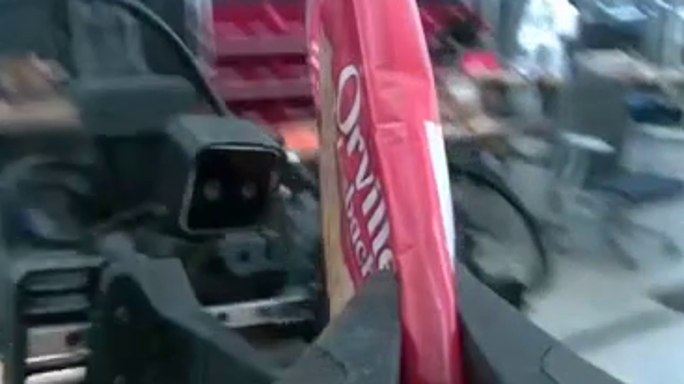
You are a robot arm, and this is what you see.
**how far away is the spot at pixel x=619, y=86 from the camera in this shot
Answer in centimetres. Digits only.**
310.9

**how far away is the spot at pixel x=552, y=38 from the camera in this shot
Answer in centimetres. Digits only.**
316.4

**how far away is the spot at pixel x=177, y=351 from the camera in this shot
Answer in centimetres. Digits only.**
19.9

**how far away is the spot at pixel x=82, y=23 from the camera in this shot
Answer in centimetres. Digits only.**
42.3

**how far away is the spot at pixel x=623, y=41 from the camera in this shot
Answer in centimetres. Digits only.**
460.7

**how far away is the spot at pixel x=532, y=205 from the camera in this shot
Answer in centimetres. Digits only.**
344.3

